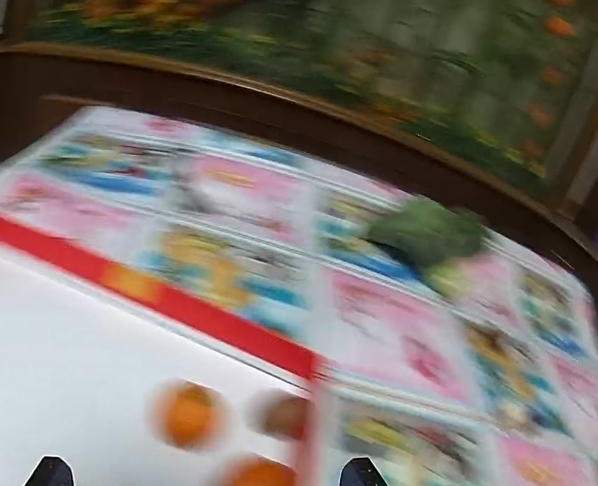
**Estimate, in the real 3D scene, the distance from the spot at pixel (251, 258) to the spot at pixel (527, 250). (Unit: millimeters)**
The real-world distance between the spot at pixel (251, 258) and the spot at pixel (527, 250) is approximately 445 mm.

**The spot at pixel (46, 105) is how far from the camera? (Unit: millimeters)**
The range from the camera to the spot at pixel (46, 105) is 1107 mm.

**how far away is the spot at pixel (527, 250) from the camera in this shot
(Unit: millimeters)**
The spot at pixel (527, 250) has a depth from the camera of 596 mm.

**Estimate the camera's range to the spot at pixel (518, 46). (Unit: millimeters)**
From the viewpoint of this photo, the spot at pixel (518, 46) is 1180 mm away.

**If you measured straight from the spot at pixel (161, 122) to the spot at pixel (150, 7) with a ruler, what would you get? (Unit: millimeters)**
As the crow flies, the spot at pixel (161, 122) to the spot at pixel (150, 7) is 769 mm.

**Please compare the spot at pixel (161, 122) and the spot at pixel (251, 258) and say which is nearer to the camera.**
Of the spot at pixel (161, 122) and the spot at pixel (251, 258), nearest the camera position is the spot at pixel (251, 258).

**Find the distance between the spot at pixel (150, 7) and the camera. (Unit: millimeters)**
Seen from the camera, the spot at pixel (150, 7) lies at a depth of 1056 mm.

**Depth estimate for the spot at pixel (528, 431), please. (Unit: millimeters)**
From the lens, the spot at pixel (528, 431) is about 311 mm away.

